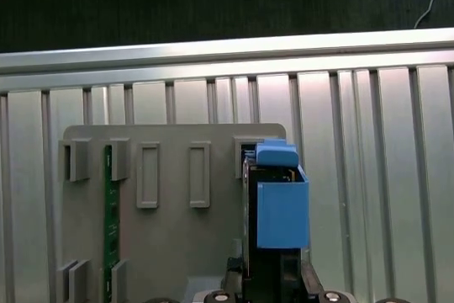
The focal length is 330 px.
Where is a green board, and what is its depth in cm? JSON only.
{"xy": [110, 186], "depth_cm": 29.0}
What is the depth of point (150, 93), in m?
0.317
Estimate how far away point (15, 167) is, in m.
0.310
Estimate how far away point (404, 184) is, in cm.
32.3
